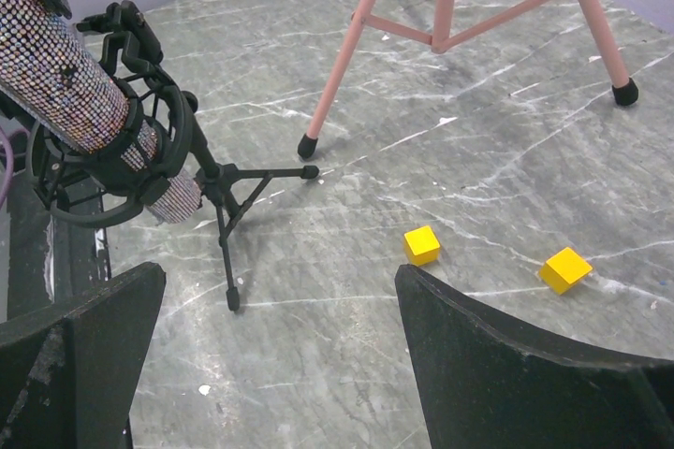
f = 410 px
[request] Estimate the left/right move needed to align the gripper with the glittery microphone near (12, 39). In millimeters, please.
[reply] Left: 97mm.
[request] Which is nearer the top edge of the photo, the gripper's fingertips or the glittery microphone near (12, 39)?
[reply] The glittery microphone near (12, 39).
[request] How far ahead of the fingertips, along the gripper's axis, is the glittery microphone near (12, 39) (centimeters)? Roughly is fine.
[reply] 6cm.
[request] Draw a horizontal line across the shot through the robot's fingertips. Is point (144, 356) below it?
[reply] Yes.
